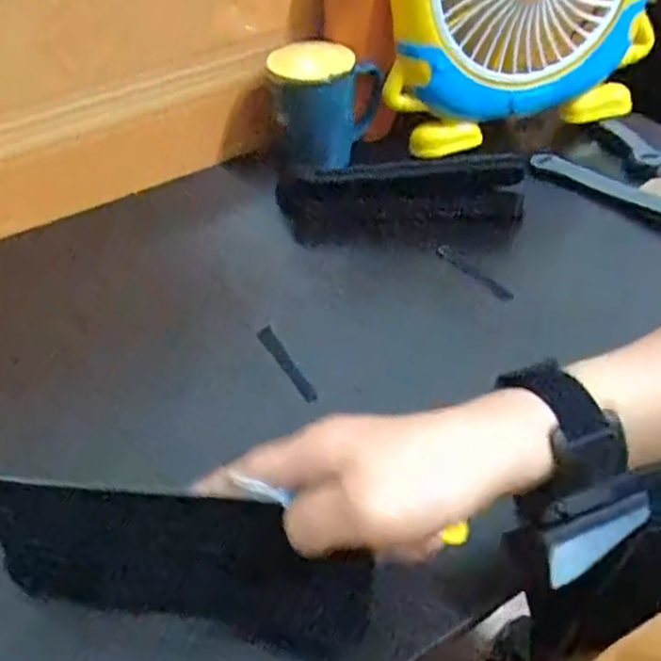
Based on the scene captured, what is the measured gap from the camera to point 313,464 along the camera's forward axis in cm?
30.4

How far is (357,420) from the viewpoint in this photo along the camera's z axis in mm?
320

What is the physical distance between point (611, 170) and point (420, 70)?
0.198 meters

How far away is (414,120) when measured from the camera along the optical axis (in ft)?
2.128

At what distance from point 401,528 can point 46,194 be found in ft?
1.658

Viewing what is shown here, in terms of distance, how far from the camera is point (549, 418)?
30.3 centimetres

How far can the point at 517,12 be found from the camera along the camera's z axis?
59.9cm

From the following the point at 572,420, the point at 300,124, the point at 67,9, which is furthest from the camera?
the point at 300,124

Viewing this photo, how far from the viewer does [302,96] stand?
0.596 meters

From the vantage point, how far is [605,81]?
674 mm

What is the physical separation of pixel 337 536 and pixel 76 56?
46.8 centimetres

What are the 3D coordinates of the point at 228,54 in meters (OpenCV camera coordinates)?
(-0.095, -0.256, 0.634)

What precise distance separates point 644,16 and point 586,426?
1.691ft

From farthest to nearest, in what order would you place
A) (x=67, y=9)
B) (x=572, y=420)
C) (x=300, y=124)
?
(x=300, y=124)
(x=67, y=9)
(x=572, y=420)

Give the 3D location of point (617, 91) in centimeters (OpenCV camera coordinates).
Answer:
(28.1, -23.4, 66.9)

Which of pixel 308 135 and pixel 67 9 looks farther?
pixel 308 135

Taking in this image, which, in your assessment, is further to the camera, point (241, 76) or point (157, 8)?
point (241, 76)

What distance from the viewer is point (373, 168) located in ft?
1.951

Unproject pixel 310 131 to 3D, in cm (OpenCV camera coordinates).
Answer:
(-1.8, -17.7, 60.7)

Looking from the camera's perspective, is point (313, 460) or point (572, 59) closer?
point (313, 460)

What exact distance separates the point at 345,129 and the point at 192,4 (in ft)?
0.543

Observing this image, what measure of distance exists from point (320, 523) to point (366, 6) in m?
0.472

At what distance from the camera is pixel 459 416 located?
0.317m
